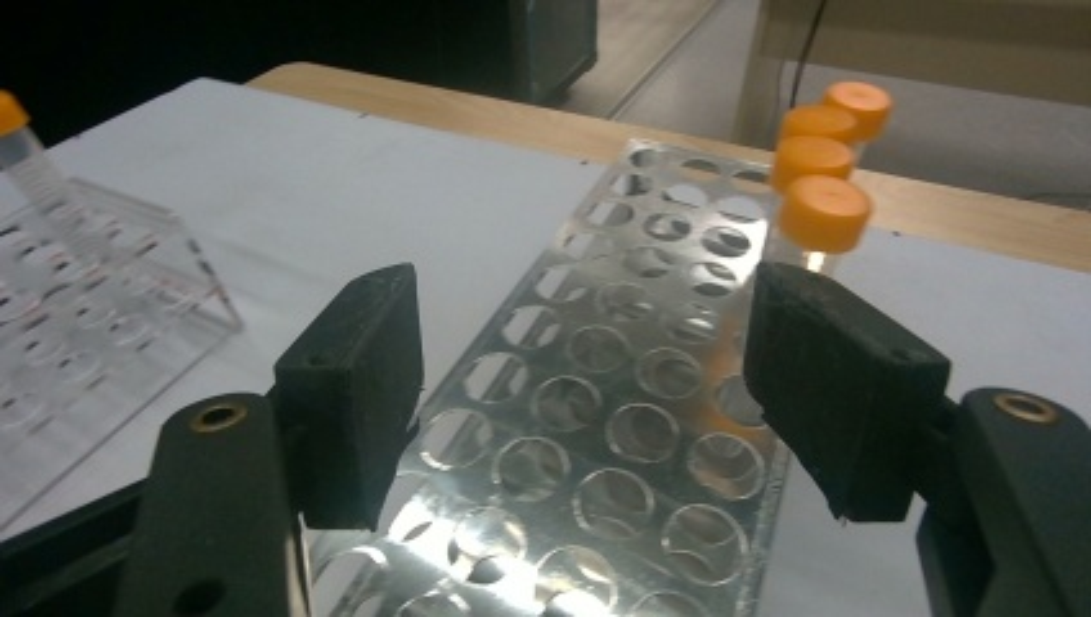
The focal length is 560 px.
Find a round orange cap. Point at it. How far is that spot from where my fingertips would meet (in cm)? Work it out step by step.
Where the fingertips would meet: pixel (589, 341), depth: about 11.2 cm
Round orange cap: pixel (809, 155), depth: about 15.6 cm
Ahead = object depth - fingertip depth = 15.6 - 11.2 = 4.4 cm
Right of the fingertips: about 6.5 cm
Down from the fingertips: about -4.9 cm
Total distance = sqrt(ahead^2 + right^2 + down^2) = sqrt(4.4^2 + 6.5^2 + (-4.9)^2) = 9.3 cm
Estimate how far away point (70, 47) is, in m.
0.904
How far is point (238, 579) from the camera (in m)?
0.048
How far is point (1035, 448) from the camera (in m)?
0.061
